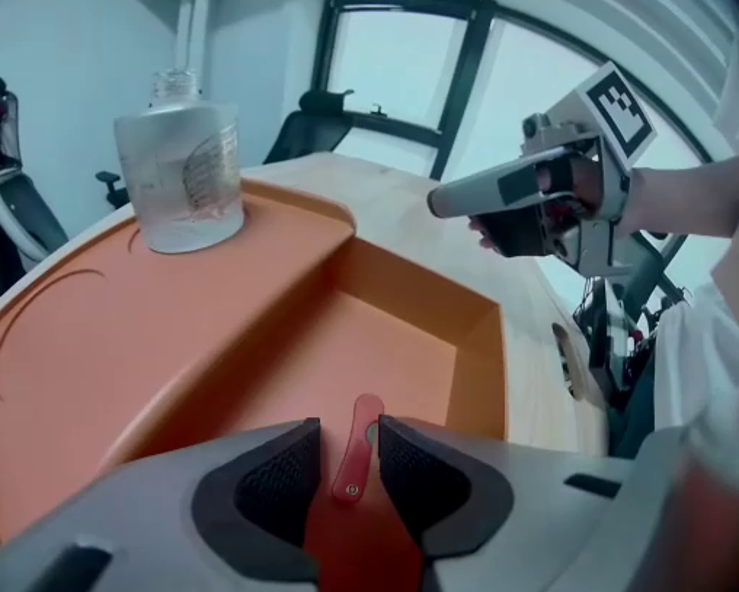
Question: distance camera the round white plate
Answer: I don't see the round white plate anywhere in the frame.

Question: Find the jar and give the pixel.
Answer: x=179, y=172

